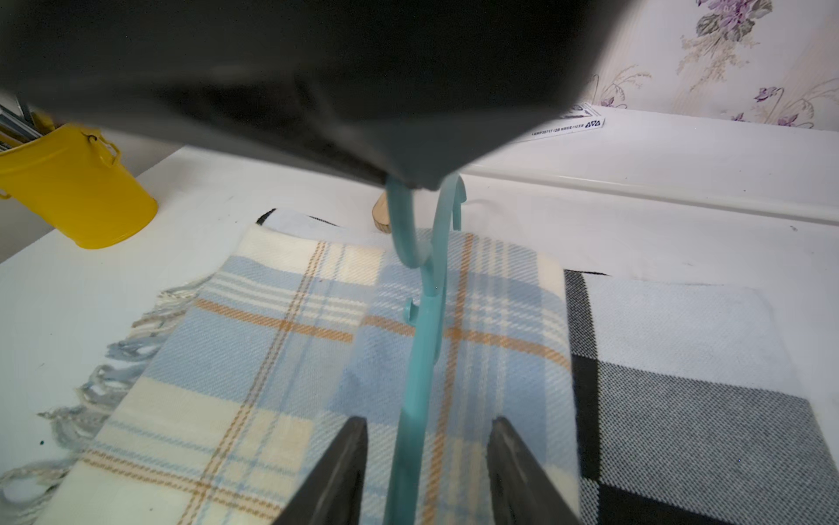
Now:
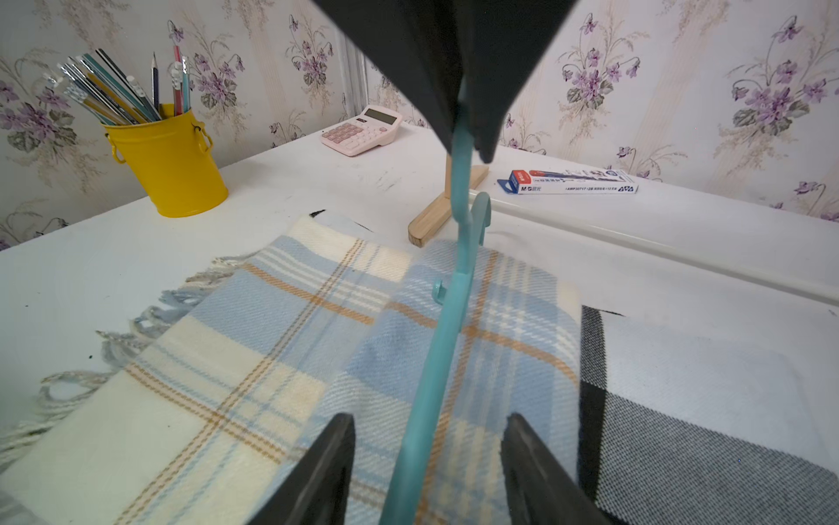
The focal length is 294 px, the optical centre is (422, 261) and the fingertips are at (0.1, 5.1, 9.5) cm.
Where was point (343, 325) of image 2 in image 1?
[320, 349]
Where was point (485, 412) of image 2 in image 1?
[480, 424]
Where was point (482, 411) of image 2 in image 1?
[477, 424]
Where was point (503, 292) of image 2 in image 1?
[483, 281]
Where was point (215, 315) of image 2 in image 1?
[174, 368]
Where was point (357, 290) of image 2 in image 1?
[329, 303]
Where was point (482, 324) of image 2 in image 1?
[466, 324]
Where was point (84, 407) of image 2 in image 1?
[49, 511]
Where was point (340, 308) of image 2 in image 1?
[314, 329]
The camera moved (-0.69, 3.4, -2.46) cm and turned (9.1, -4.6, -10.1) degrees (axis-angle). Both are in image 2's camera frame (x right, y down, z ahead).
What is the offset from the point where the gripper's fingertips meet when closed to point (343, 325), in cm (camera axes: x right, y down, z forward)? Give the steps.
In image 1: (320, 349)
Lens distortion: small
Without the rotation = (320, 349) rotated by (-9.1, 4.6, 10.1) degrees = (322, 381)
Shift in y = 381 - 325 = 56 px
Pixels from centre = 381 - 261 = 120 px
Depth = (focal length × move down - pixels from centre × move ahead) / shift = (294 × 3.4 - 120 × (-2.46)) / 56 = (999.6 - (-295.2)) / 56 = 1294.8 / 56 = 23.1 cm
Right of the camera ≈ -6.2 cm
Down from the camera ≈ 4.7 cm
Offset = (right, down, depth) - fingertips = (-6.2, 4.7, 23.1) - (0.1, 5.1, 9.5) = (-6.3, -0.4, 13.6) cm
Between the fingers? no
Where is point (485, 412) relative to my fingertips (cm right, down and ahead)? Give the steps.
In image 1: (480, 424)
Lens distortion: small
Without the rotation = (480, 424) rotated by (-9.1, 4.6, 10.1) degrees = (475, 506)
Shift in y = 506 - 412 = 94 px
Pixels from centre = 506 - 261 = 245 px
Depth = (focal length × move down - pixels from centre × move ahead) / shift = (294 × 3.4 - 245 × (-2.46)) / 94 = (999.6 - (-602.7)) / 94 = 1602.3 / 94 = 17.0 cm
Right of the camera ≈ 3.7 cm
Down from the camera ≈ 8.2 cm
Offset = (right, down, depth) - fingertips = (3.7, 8.2, 17.0) - (0.1, 5.1, 9.5) = (3.6, 3.1, 7.5) cm
Between the fingers? no
